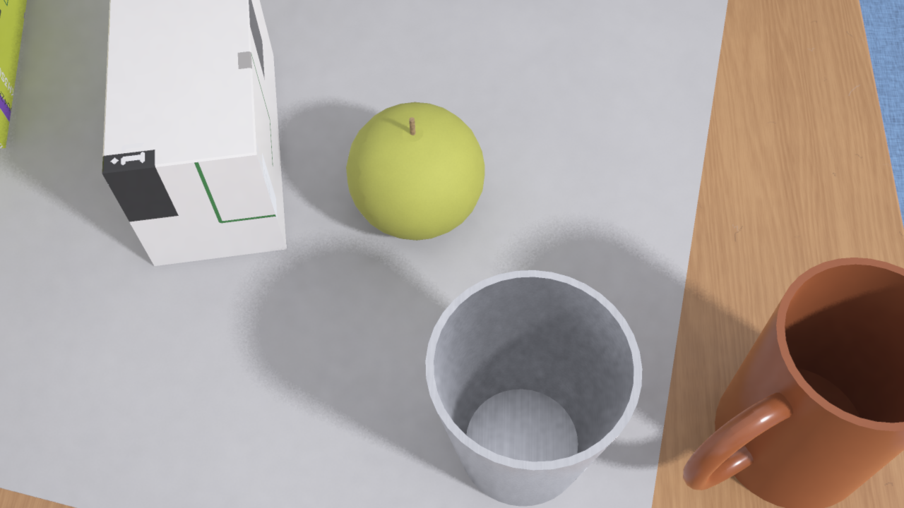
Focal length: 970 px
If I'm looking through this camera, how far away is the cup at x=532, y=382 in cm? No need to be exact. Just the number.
44

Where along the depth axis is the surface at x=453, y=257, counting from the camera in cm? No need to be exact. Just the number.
49

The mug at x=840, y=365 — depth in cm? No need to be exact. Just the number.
43

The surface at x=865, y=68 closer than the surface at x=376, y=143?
no

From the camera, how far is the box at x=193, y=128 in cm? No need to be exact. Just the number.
43

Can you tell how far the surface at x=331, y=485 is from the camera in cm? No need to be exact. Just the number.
43

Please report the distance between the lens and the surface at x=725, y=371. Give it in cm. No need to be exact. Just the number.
45

